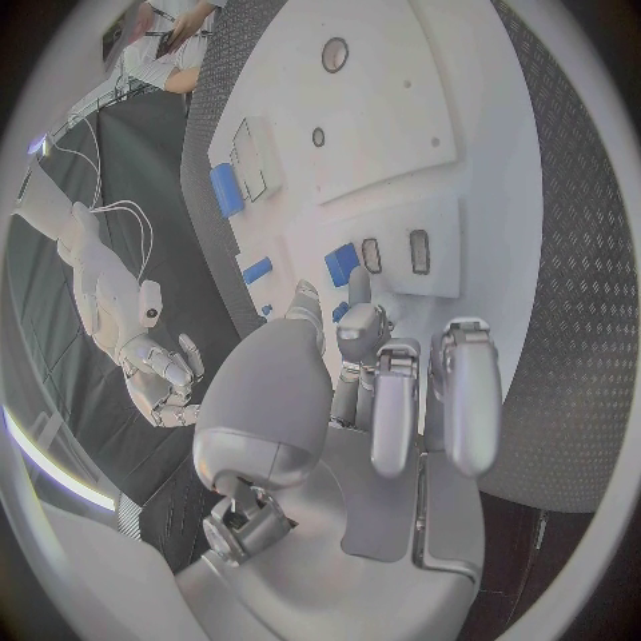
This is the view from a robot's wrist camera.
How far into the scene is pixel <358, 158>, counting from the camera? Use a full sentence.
Relative to the camera, pixel <358, 158> sits at a depth of 9.9 centimeters.
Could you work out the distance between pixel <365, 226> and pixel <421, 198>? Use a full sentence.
The direct distance between pixel <365, 226> and pixel <421, 198> works out to 4.4 centimeters.
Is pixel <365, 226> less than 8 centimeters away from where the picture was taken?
No
